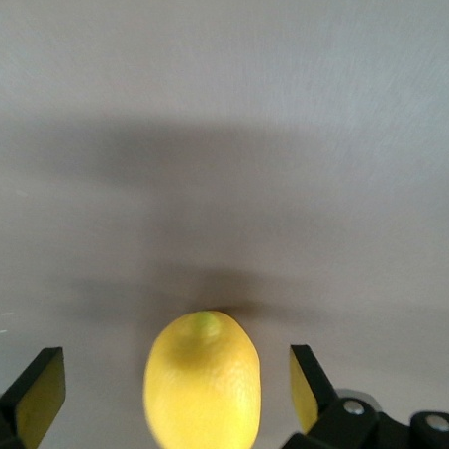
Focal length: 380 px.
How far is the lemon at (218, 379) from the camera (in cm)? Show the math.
Physical span ≈ 5.9 cm
Opposite edges: (143, 379), (260, 379)
Span in the image = 260 - 143 = 117 px
Distance = focal length · physical span / span in the image = 380 · 5.9 / 117 = 19.2 cm
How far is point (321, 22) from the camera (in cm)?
18.2
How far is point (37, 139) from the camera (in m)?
0.220
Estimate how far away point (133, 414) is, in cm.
25.3
